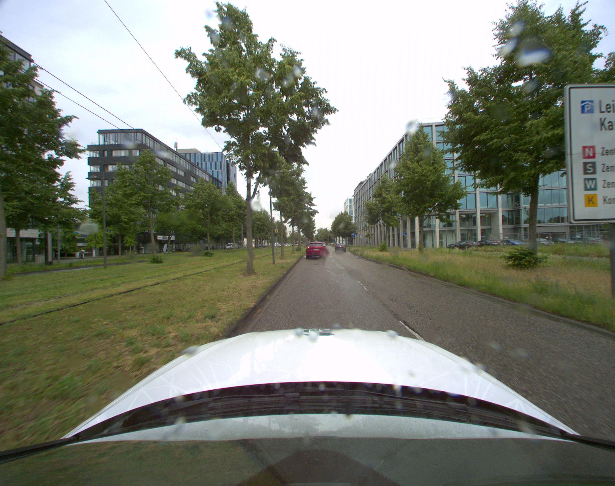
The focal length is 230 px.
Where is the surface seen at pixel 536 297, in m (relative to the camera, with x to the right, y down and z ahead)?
(5.31, 1.30, 5.44)

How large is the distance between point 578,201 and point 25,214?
3629 centimetres

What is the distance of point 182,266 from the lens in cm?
1619

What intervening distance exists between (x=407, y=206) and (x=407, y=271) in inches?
325

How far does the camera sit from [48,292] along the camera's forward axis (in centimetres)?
743

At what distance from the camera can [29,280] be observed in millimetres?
10851

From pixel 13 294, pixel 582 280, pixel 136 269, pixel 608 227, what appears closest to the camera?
pixel 582 280

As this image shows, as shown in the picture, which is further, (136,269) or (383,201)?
(383,201)

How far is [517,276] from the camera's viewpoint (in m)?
7.49

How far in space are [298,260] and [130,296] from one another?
1256cm

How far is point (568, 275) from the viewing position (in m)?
7.98

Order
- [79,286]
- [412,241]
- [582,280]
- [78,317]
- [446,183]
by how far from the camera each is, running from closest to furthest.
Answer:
[78,317]
[582,280]
[79,286]
[446,183]
[412,241]

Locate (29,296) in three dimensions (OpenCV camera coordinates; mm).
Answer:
(-8327, 1598, 6794)

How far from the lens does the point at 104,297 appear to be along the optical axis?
20.5 ft

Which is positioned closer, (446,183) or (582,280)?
(582,280)

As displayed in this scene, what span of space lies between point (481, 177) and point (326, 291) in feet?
30.7

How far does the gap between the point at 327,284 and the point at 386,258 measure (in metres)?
9.19

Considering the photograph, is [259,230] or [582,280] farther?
[259,230]

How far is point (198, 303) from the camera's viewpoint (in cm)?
522

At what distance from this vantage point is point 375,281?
8.92 meters

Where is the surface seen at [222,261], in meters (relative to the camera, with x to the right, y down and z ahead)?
(-7.57, 1.70, 19.58)

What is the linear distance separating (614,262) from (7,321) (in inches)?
727

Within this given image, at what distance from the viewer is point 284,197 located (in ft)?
60.9
